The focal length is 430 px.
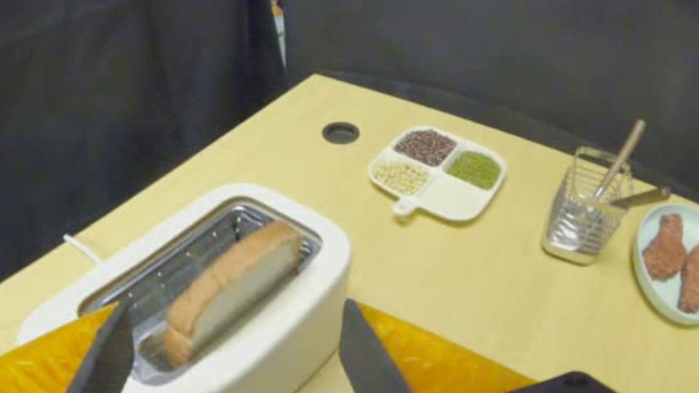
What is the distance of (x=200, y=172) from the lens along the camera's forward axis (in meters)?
0.55

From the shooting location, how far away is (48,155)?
56.5 centimetres

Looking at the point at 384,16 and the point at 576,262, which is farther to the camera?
the point at 384,16

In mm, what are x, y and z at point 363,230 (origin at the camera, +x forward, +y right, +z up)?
(491, 17, -45)

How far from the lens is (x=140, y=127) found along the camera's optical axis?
2.274 feet

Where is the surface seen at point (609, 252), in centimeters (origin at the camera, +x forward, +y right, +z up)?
(46.7, 32.9, -8.8)

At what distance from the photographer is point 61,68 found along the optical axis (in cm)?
52.1

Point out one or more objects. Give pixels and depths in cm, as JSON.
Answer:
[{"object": "pale wooden table", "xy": [551, 342], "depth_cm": 38.5}, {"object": "white toaster", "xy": [246, 375], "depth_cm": 20.2}]

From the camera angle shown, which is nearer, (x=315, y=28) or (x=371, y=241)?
(x=371, y=241)

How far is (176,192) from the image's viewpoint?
52.1cm

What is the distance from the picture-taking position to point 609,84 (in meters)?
0.59

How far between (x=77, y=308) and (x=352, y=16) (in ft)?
2.34

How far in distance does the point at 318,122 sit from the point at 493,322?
1.375 feet

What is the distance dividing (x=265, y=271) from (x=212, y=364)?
0.06 metres

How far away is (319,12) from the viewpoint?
75.7 centimetres

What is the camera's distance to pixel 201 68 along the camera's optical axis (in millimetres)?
751

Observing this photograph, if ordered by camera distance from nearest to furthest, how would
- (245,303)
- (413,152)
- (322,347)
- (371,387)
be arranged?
(371,387) → (245,303) → (322,347) → (413,152)

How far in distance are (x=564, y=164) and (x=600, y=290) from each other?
0.24m
